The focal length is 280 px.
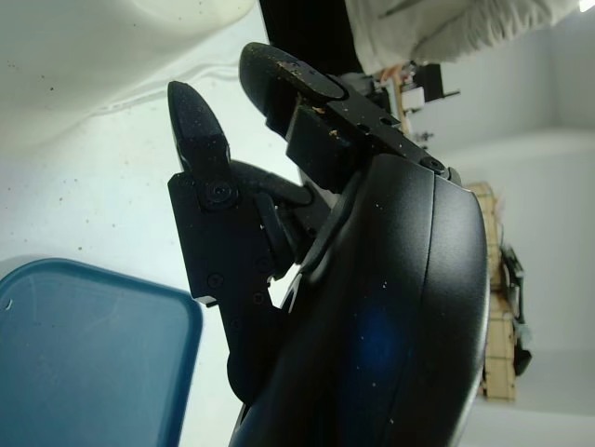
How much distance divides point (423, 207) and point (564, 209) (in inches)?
137.45

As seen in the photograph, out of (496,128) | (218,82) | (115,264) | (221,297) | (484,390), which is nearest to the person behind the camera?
(221,297)

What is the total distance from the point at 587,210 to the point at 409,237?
3.57 m

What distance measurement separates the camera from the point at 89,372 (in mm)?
187

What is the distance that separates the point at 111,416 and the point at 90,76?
0.716 ft

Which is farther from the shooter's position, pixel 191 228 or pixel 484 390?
pixel 484 390

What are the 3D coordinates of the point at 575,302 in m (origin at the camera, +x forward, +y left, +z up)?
(2.491, -2.659, -0.769)

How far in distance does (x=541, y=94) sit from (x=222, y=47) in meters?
3.71

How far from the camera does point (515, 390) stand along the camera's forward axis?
2.50m

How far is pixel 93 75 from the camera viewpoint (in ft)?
0.36

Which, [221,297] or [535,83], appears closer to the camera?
[221,297]

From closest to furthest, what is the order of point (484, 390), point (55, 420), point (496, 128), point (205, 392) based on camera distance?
1. point (55, 420)
2. point (205, 392)
3. point (484, 390)
4. point (496, 128)

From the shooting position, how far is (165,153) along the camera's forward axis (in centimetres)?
26.9

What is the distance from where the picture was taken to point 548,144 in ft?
8.43

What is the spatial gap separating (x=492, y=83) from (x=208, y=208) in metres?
3.83

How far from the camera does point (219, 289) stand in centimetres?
7.0

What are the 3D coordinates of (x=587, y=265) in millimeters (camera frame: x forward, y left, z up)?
(2452, -2723, -428)

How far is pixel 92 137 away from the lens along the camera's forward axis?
0.700 feet

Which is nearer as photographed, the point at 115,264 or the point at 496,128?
the point at 115,264

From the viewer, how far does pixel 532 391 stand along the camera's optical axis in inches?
97.05

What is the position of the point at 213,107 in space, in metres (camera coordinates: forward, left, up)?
(0.335, 0.089, 0.133)

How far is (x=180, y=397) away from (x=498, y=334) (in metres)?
2.97

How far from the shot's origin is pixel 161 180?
0.26 metres
